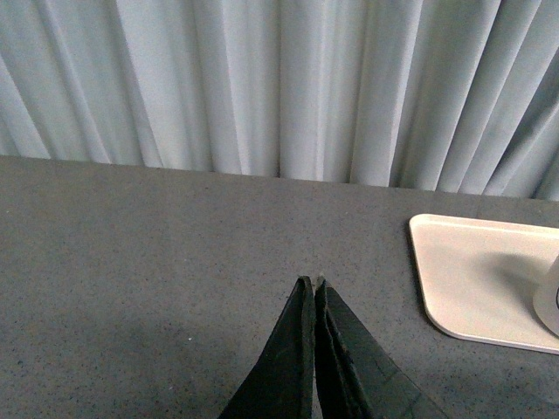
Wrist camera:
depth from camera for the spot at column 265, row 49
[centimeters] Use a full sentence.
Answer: The depth of the spot at column 265, row 49 is 55.2 centimeters.
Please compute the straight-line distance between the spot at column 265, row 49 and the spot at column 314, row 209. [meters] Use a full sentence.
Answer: The estimated distance from the spot at column 314, row 209 to the spot at column 265, row 49 is 0.266 meters.
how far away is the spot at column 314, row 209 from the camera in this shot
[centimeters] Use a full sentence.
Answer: The camera is separated from the spot at column 314, row 209 by 57.2 centimeters.
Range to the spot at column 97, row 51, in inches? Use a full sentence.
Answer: The z-distance from the camera to the spot at column 97, row 51 is 22.6 inches.
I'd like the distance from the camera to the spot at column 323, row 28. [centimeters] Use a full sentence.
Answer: Relative to the camera, the spot at column 323, row 28 sits at a depth of 49.6 centimeters.
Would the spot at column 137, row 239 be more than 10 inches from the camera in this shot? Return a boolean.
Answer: true
